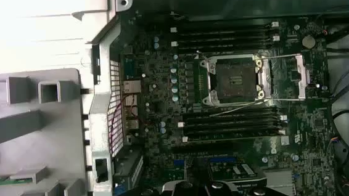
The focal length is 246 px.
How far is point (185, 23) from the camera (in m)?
0.36
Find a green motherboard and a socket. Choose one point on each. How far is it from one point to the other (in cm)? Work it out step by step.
Green motherboard: pixel (165, 106), depth: about 36.1 cm
Socket: pixel (233, 82), depth: about 36.2 cm
Difference across the image: about 10.6 cm
Depth difference = 36.2 - 36.1 = 0.1 cm
Distance = sqrt(difference across the image^2 + depth difference^2) = sqrt(10.6^2 + 0.1^2) = 10.6 cm
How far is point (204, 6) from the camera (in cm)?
28.6
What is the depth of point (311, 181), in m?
0.36
